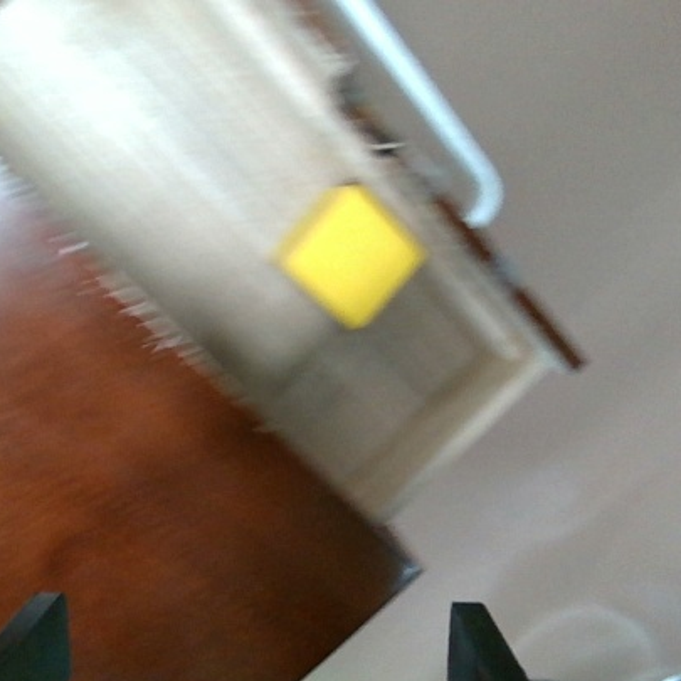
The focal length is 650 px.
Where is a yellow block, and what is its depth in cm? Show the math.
Pixel: (353, 256)
Edges: (307, 215), (394, 294)
Span in the image = √((394 - 307)² + (294 - 215)²) = 118 px
Real span ≈ 6.6 cm
Depth = focal length · real span / span in the image = 650 · 6.6 / 118 = 36.4 cm
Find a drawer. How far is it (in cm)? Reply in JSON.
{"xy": [147, 200], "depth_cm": 35.9}
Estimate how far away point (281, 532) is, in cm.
30.5
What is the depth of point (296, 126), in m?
0.354
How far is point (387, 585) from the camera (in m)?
0.327
